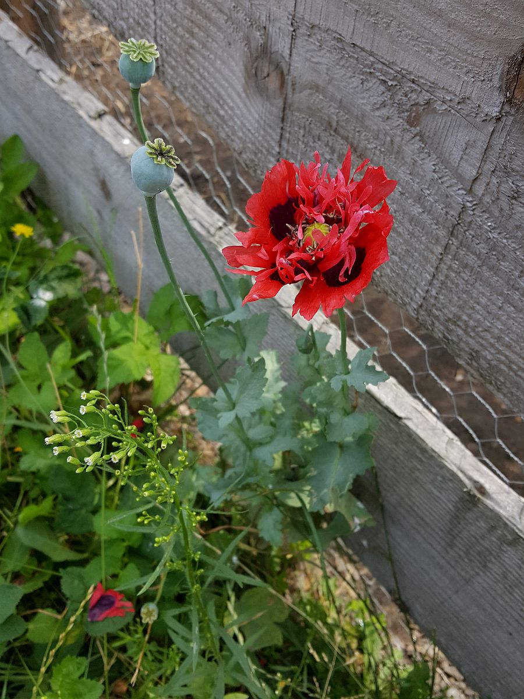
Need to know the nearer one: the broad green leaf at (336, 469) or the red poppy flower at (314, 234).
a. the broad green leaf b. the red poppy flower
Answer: b
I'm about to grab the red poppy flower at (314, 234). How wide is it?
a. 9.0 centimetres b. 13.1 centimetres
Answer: a
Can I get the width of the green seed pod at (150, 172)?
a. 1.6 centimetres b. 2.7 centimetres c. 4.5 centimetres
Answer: b
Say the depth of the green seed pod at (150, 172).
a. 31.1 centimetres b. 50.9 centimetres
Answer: b
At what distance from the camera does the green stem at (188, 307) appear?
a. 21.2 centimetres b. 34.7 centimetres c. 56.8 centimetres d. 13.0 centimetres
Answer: c
